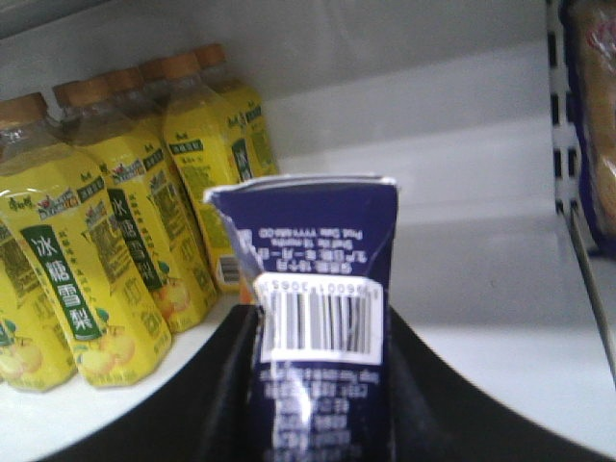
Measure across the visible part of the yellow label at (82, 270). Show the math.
Physical size ≈ 17.8 cm
Endpoints: (31, 151), (131, 383)
Size in pixels = √((131 − 31)² + (383 − 151)²) = 253 px
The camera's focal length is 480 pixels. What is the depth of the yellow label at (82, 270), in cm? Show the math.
Distance = focal length × physical size ÷ size in pixels = 480 × 17.8 ÷ 253 = 33.8 cm
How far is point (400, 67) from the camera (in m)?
0.430
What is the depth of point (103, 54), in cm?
51.4
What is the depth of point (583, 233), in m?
0.399
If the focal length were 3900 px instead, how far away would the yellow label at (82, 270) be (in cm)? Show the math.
Distance = focal length × physical size ÷ size in pixels = 3900 × 17.8 ÷ 253 = 274.4 cm
